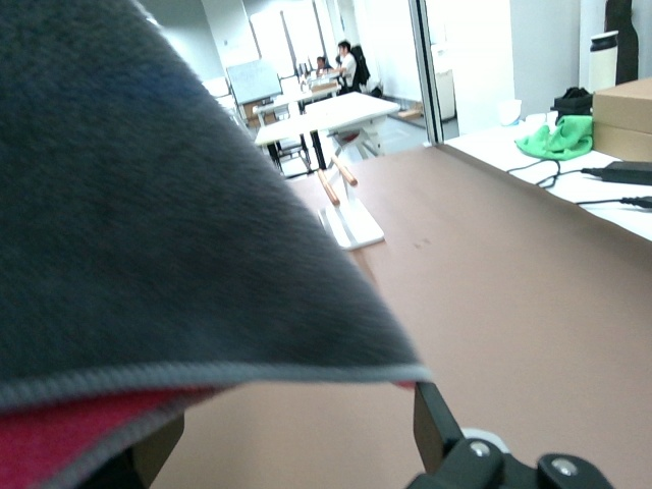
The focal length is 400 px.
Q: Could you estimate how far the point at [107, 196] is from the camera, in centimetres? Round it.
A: 11cm
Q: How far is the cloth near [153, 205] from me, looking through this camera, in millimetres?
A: 115mm
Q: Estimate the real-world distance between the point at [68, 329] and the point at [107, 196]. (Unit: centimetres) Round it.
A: 4cm
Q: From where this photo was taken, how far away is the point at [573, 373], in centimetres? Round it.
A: 39cm
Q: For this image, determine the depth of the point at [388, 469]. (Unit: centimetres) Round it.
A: 35cm
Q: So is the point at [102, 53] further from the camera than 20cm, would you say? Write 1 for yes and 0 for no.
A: 0
